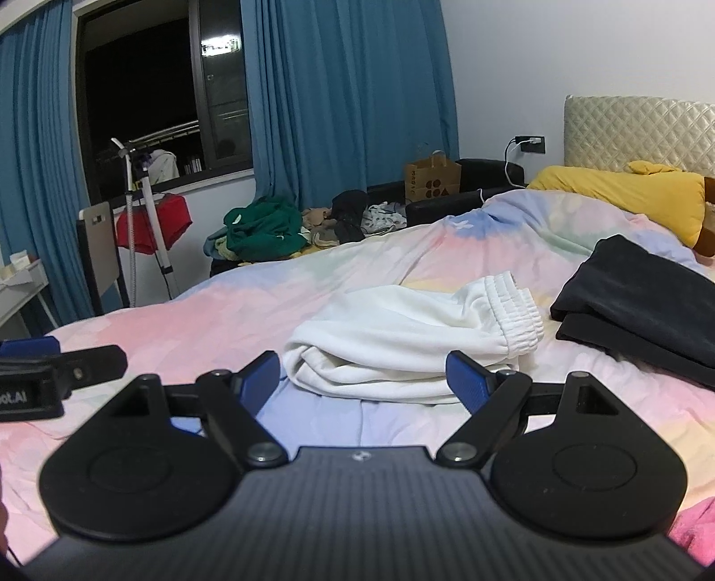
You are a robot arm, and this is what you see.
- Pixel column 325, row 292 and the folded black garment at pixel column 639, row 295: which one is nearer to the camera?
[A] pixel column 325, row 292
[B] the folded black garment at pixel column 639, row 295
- B
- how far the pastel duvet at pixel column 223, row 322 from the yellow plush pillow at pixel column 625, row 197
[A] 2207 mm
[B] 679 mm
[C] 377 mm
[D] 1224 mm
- D
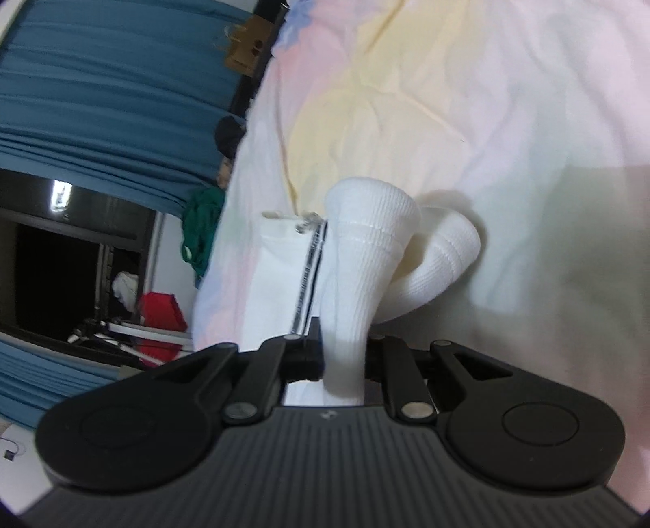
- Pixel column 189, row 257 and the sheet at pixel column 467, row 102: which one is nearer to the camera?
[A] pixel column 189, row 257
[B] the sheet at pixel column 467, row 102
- B
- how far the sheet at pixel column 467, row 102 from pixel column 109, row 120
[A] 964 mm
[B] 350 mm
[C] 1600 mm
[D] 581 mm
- C
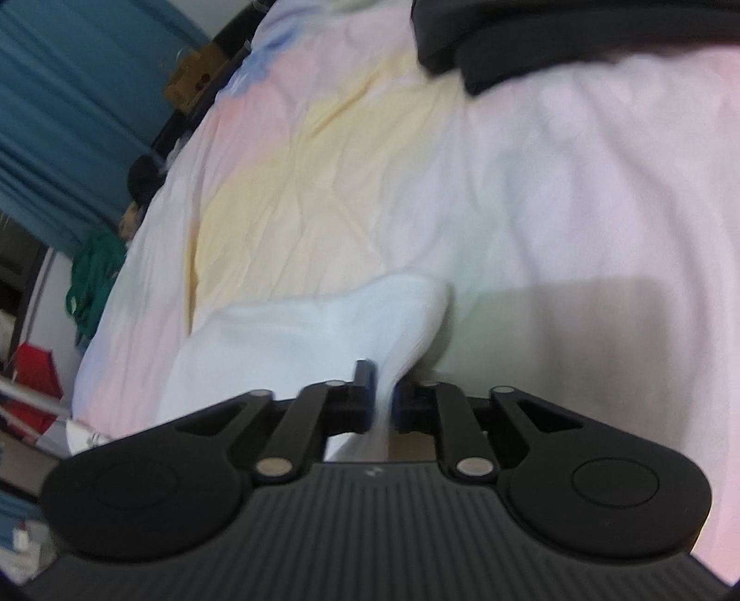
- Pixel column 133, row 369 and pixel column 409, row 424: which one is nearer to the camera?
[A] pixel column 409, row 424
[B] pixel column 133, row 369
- A
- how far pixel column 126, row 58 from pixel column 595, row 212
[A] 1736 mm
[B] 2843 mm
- A
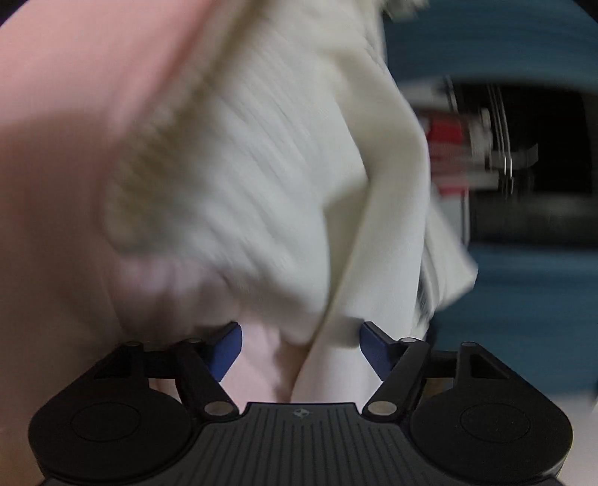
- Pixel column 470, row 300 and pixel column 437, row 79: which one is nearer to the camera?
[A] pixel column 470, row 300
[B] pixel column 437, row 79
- B
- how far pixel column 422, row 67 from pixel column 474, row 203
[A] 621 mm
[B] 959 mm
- B
